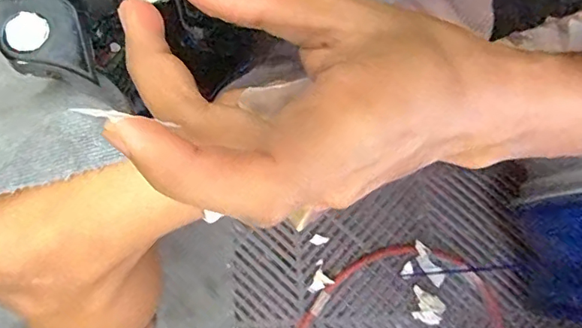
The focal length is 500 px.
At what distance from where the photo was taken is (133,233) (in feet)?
0.898

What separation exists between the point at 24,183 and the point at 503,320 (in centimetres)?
71.6

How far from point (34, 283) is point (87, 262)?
1.18 inches

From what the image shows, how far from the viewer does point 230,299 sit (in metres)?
0.712

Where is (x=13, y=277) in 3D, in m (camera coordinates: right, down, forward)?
(-0.146, 0.060, 0.249)

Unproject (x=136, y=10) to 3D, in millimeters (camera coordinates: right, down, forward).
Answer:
(-51, -51, 160)

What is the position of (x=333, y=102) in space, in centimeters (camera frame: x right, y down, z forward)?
(1.1, -1.7, 13.8)

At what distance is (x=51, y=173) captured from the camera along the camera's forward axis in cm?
24.3

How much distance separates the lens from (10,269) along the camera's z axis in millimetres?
246

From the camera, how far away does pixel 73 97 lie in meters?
0.261

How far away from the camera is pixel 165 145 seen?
0.120 m

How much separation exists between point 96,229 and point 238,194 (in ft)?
0.557

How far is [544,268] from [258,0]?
1.784 feet

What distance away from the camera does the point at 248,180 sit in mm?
120

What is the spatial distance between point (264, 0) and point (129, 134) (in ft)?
0.235

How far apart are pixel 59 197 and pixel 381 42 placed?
0.179 m

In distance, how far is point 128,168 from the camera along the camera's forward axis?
25.8cm

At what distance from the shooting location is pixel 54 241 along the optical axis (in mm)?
248
